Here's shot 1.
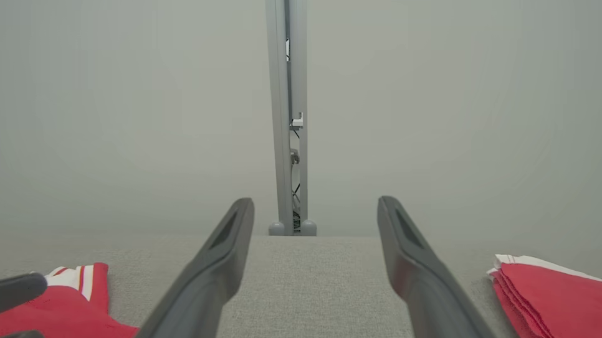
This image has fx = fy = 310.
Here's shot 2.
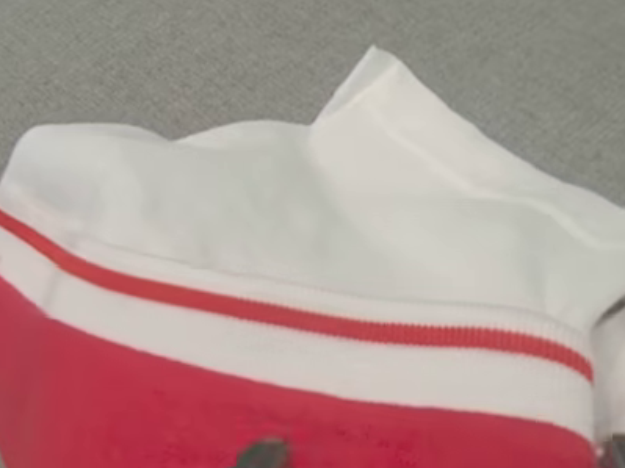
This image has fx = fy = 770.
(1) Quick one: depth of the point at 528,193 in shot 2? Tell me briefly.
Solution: Roughly 17.2 cm.
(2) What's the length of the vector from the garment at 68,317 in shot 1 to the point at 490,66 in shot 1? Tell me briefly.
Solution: Approximately 74.6 cm.
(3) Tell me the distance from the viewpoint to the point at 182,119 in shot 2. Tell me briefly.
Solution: It's about 25.9 cm away.
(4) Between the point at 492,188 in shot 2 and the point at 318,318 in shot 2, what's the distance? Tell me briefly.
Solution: They're about 6.4 cm apart.
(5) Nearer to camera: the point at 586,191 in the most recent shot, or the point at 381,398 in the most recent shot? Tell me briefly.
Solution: The point at 381,398 in the most recent shot is nearer.
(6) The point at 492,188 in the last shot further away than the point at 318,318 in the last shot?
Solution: yep
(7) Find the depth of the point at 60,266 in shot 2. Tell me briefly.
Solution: That's 16.9 cm.
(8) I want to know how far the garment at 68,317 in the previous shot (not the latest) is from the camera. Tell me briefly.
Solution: It's 23.1 cm away.
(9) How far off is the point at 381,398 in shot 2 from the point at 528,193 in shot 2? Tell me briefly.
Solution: It comes to 7.5 cm.
